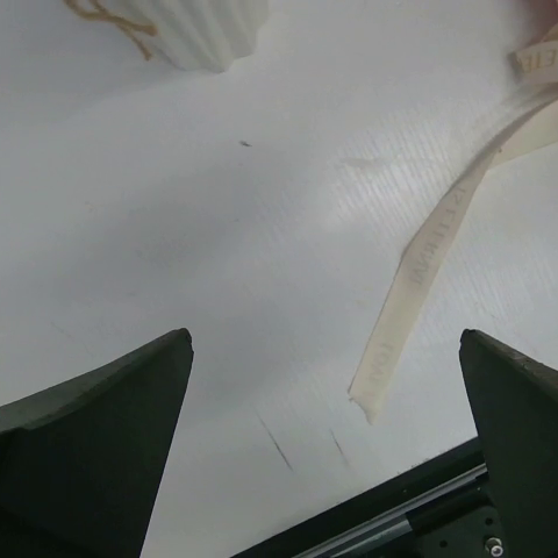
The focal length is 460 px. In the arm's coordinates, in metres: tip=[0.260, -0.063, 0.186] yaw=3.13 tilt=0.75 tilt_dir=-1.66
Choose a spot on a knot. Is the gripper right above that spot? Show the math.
Knot: pixel (115, 20)
Spot straight below the gripper: (312, 276)
Gap right in the image ~ -0.088 m
Gap up in the image ~ 0.127 m
Image right, in the arm's axes = (cos(yaw), sin(yaw)) = (cos(3.13), sin(3.13)) = (-1.000, 0.012)
Image up, in the arm's axes = (-sin(yaw), cos(yaw)) = (-0.012, -1.000)
Move = gap right * image right + gap up * image up = -0.088 * (-1.000, 0.012) + 0.127 * (-0.012, -1.000) = (0.086, -0.128) m
Goal = tip + move = (0.260, -0.063) + (0.086, -0.128) = (0.346, -0.191) m
Length of the move = sqrt(0.086**2 + (-0.128)**2) = 0.154 m
Lined up (within 0.02 m)? 0.154 >= 0.02, so no
